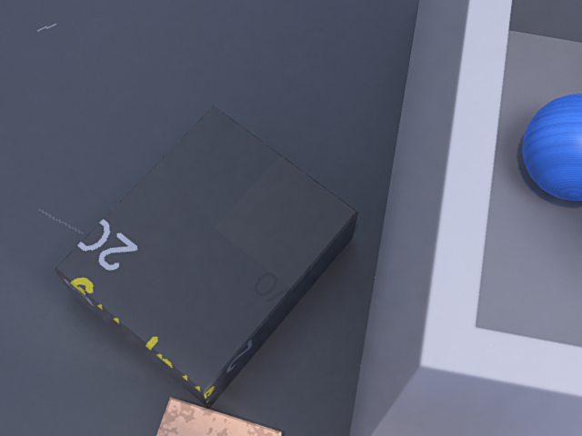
Prompt: The spot at pixel x=114, y=2 is how far from the camera (inches)? Leave out the unit.
Response: 14.9

Prompt: Between the spot at pixel x=467, y=95 and the spot at pixel x=114, y=2, how far is it (inches)? Leave out the unit.
Response: 9.7

Prompt: What distance is the spot at pixel x=151, y=288 from the camera at (inches)? Leave out the unit.
Response: 11.9

Prompt: what depth is the spot at pixel x=333, y=251 at
Give it in inches. Leave out the unit.
Response: 12.6

Prompt: Is the spot at pixel x=275, y=228 less than 9 inches from the camera? Reply YES or NO.
Response: NO

Prompt: I want to know how far the spot at pixel x=495, y=264 is from the camera. Give it in inches. Leave out the unit.
Response: 13.1

Prompt: What distance is the spot at pixel x=274, y=410 from the camera at (inches)? Leave out the unit.
Response: 12.3

Prompt: Report the depth value at the spot at pixel x=467, y=95. Give it in inches. Leave out the unit.
Response: 6.6

